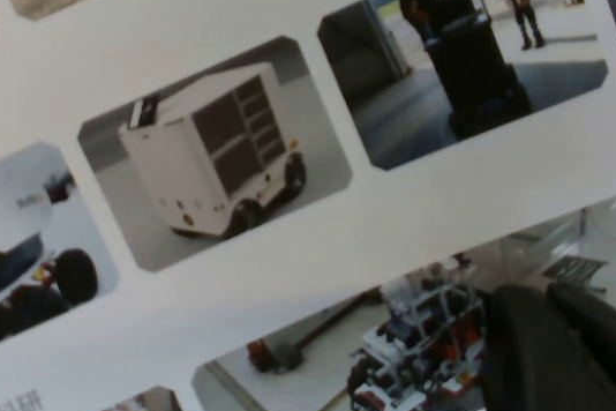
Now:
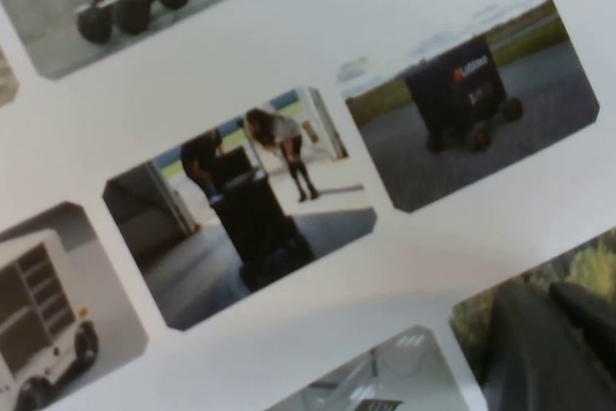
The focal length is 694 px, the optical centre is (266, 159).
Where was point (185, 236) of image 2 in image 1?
[396, 78]
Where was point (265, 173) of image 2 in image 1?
[489, 17]
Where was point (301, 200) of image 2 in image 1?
[525, 48]
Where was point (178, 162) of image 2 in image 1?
[395, 1]
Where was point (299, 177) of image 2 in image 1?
[525, 22]
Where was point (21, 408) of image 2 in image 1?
[234, 225]
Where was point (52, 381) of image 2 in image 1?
[262, 204]
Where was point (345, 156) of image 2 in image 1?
[580, 2]
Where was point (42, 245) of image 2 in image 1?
[258, 77]
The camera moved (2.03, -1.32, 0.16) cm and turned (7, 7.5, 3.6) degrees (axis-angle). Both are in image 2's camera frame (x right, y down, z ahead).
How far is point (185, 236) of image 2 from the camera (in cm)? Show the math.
Same point in image 1: (396, 78)
Lens distortion: small
Without the rotation = (396, 78) rotated by (-7, -7.5, -3.6) degrees = (300, 159)
Parallax in x = 300 - 185 = 115 px
Pixels from centre = 300 - 266 = 34 px
Depth = (focal length * move right - pixels from centre * move ahead) / parallax = (694 * 2.03 - 34 * 0.16) / 115 = (1408.82 - 5.44) / 115 = 1403.38 / 115 = 12.2 cm
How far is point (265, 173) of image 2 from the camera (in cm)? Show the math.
Same point in image 1: (489, 17)
Lens distortion: small
Without the rotation = (489, 17) rotated by (-7, -7.5, -3.6) degrees = (383, 97)
Parallax in x = 383 - 265 = 118 px
Pixels from centre = 383 - 266 = 117 px
Depth = (focal length * move right - pixels from centre * move ahead) / parallax = (694 * 2.03 - 117 * 0.16) / 118 = (1408.82 - 18.72) / 118 = 1390.1 / 118 = 11.8 cm
